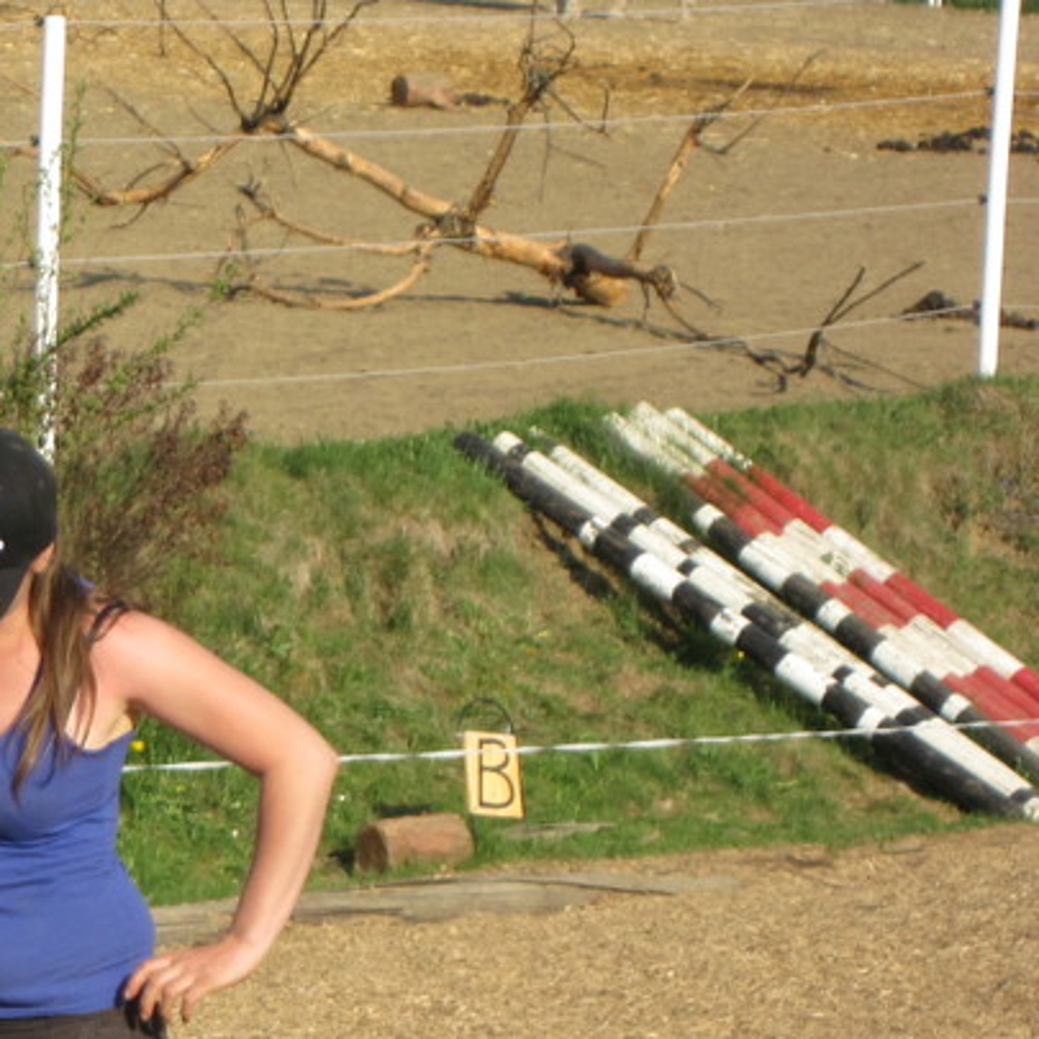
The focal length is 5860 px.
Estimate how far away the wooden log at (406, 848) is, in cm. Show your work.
Endpoints: (353, 848), (474, 841)
Actual span ≈ 40.5 cm
Span in the image = √((474 - 353)² + (848 - 841)²) = 121 px
Distance from the camera = focal length × actual span / span in the image = 5860 × 40.5 / 121 = 1961.4 cm
